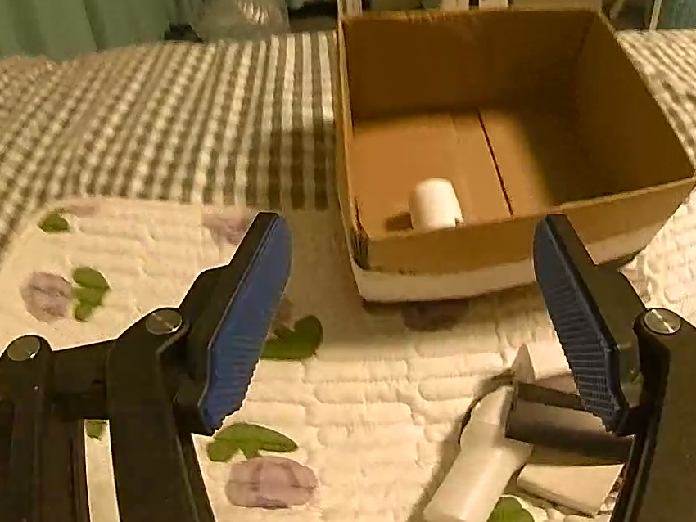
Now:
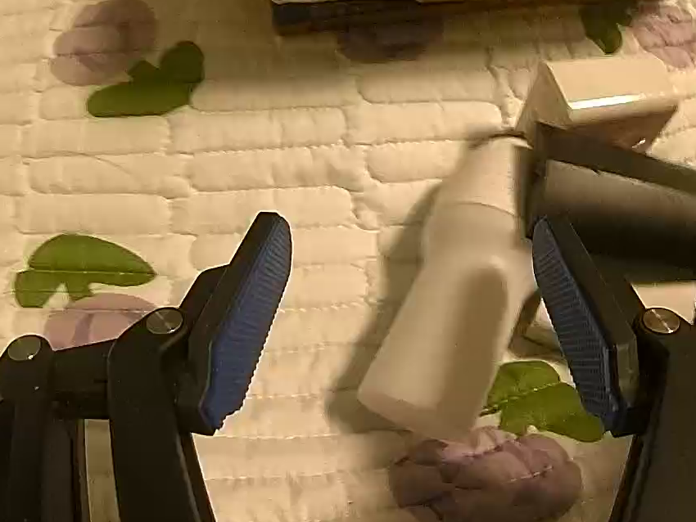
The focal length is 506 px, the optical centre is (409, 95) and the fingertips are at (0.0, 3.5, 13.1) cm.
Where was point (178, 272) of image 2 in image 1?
[310, 445]
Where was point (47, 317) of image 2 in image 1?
[231, 467]
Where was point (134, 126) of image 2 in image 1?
[282, 365]
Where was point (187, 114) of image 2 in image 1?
[314, 360]
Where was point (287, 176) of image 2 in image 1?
[373, 396]
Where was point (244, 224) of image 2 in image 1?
[348, 421]
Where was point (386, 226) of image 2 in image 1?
[429, 424]
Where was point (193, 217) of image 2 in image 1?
[319, 417]
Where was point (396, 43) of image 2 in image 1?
[439, 316]
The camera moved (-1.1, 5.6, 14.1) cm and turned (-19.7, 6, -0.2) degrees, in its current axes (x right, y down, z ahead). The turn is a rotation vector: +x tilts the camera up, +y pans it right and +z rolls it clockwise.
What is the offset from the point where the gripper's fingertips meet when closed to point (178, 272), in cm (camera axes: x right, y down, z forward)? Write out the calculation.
Same point in image 1: (310, 445)
Lens distortion: noticeable, but triangulation still works here
With the camera's turn undone = (310, 445) rotated by (19.7, -6, 0.2) degrees = (272, 235)
Disparity in x = 272 - 178 = 94 px
Pixels from centre = 272 - 409 = -137 px
Depth = (focal length * move right - pixels from centre * move ahead) / disparity = (506 * (-1.1) - (-137) * 14.1) / 94 = (-556.6 - (-1931.7)) / 94 = 1375.1 / 94 = 14.6 cm
Right of the camera: about -7.6 cm
Down from the camera: about 5.8 cm
Offset = (right, down, depth) - fingertips = (-7.6, 5.8, 14.6) - (0.0, 3.5, 13.1) = (-7.6, 2.3, 1.5) cm
If I closed now, would that point be between the fingertips? no
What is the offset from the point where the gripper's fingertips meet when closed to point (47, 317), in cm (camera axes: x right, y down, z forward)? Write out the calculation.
Same point in image 1: (231, 467)
Lens distortion: too large to triangulate
Depth by eye: about 11.9 cm
Right of the camera: about -11.6 cm
Down from the camera: about 7.1 cm
Offset = (right, down, depth) - fingertips = (-11.6, 7.1, 11.9) - (0.0, 3.5, 13.1) = (-11.6, 3.6, -1.2) cm
If I closed now, would that point be between the fingertips? no
